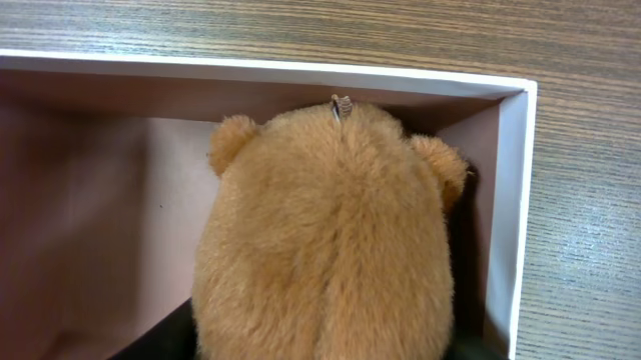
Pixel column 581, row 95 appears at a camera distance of 6 inches.
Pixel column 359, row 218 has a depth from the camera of 3 inches.
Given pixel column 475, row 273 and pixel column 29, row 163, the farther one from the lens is pixel column 29, row 163.
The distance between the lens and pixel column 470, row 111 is 4 inches.
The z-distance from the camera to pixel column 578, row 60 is 6 inches.
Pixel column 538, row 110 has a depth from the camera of 6 inches.
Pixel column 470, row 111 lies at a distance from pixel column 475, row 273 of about 2 inches.
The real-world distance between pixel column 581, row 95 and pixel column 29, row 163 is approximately 10 inches.
